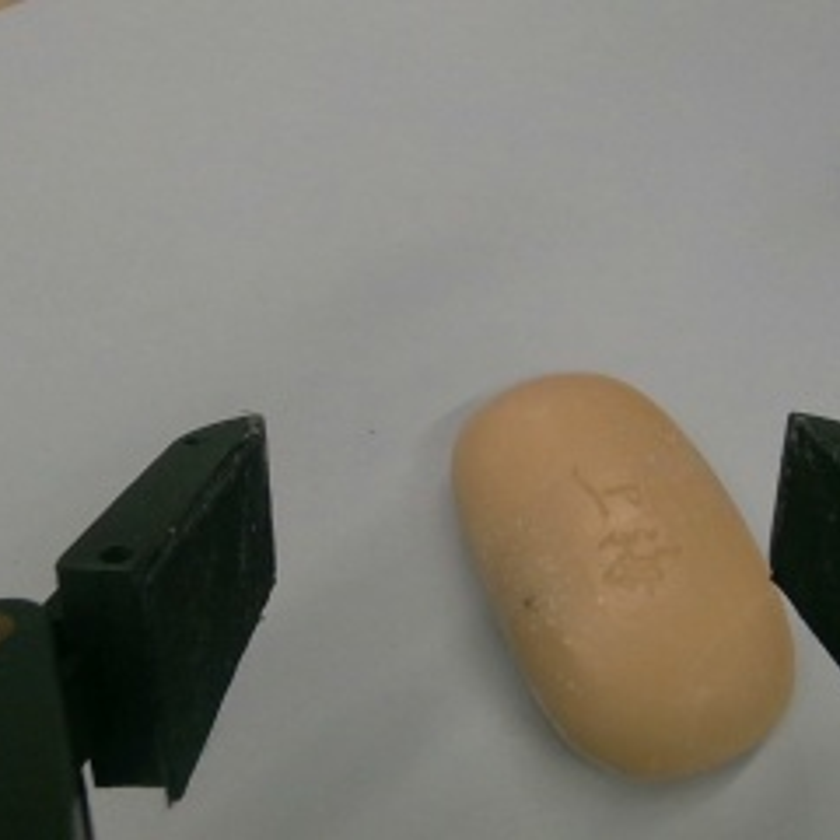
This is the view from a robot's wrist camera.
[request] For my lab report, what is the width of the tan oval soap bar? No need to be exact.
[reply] 56 millimeters
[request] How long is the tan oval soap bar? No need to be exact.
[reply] 89 millimeters
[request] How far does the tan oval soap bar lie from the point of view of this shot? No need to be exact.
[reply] 150 millimeters
